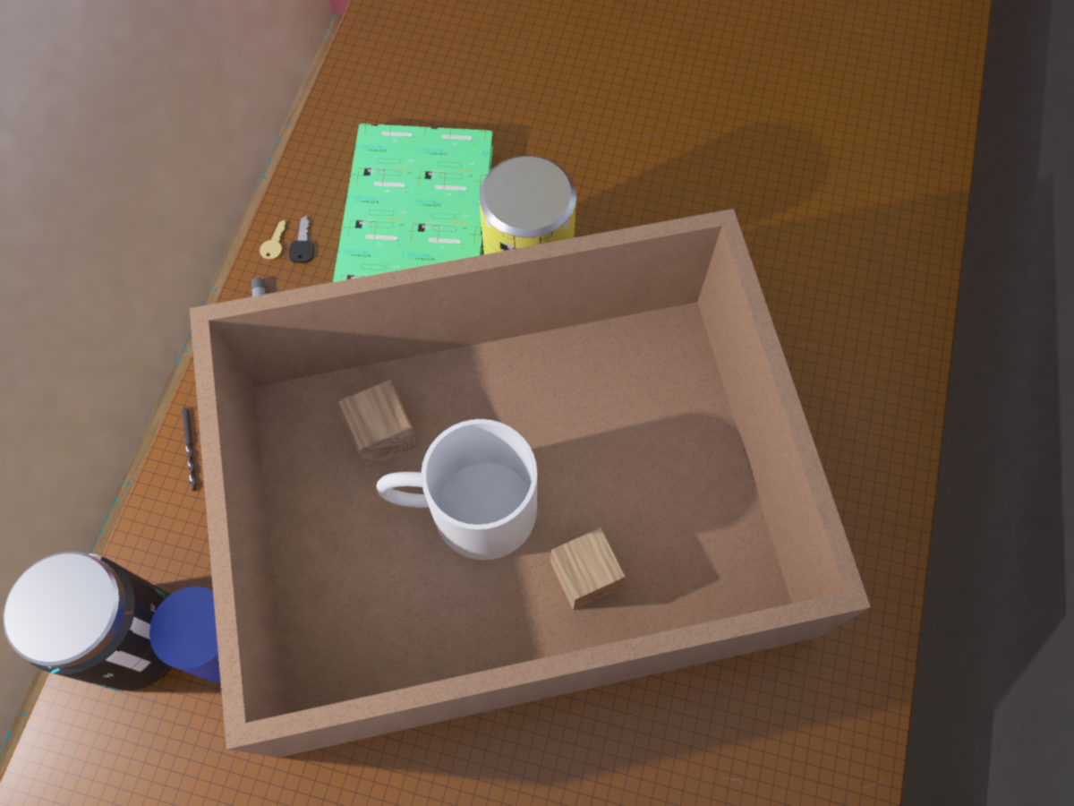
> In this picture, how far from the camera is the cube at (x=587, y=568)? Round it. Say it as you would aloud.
sixty-nine centimetres
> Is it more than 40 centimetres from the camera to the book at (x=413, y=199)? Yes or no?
yes
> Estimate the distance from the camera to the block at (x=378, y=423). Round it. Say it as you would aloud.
seventy-two centimetres
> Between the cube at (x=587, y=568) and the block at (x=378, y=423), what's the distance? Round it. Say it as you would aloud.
nineteen centimetres
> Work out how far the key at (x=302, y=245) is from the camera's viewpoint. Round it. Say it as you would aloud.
eighty-three centimetres
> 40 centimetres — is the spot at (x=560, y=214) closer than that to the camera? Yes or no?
no
